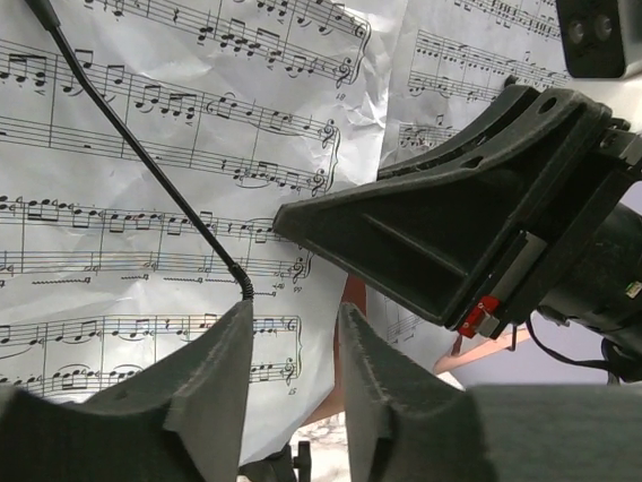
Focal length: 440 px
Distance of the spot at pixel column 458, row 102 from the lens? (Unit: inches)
9.8 in
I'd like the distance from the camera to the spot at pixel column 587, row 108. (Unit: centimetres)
15.2 cm
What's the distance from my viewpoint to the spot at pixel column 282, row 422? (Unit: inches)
7.6 in
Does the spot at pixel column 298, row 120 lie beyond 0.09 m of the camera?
yes
